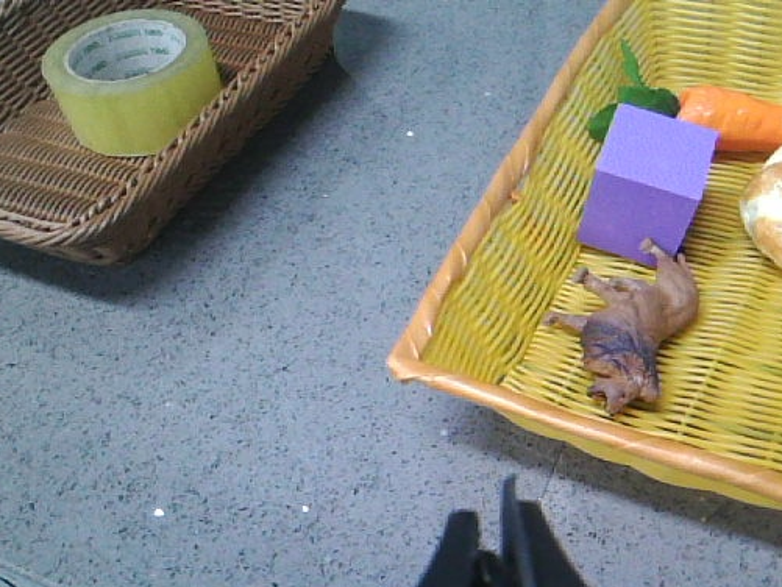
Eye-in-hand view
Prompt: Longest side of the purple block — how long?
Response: 8.1 cm

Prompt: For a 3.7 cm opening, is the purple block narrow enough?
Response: no

